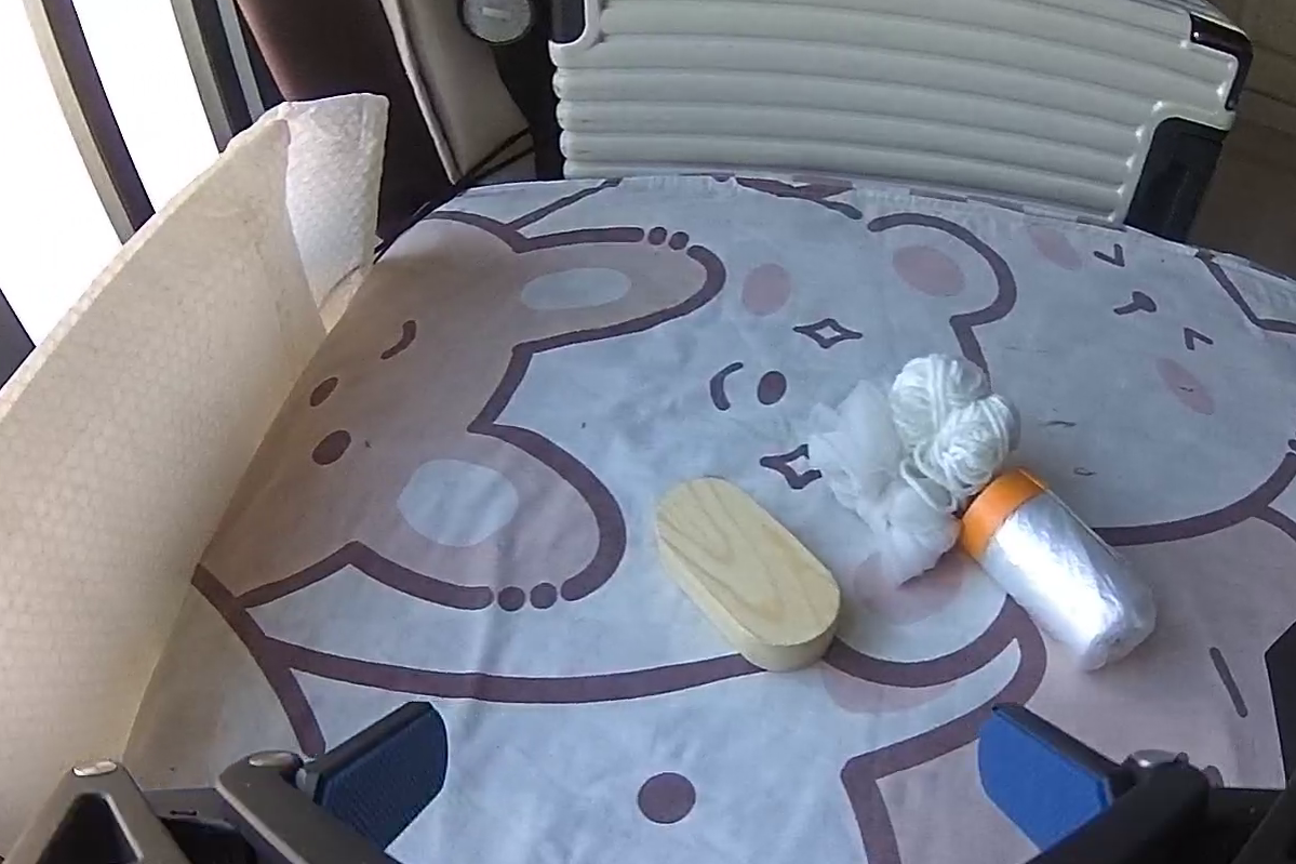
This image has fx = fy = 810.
> What depth would a depth sensor at the camera report for the ribbed white suitcase located at (958, 52) in cm?
43.9
> Planning a pinch grasp on the wooden block located at (753, 580): how wide is it in cm?
4.8
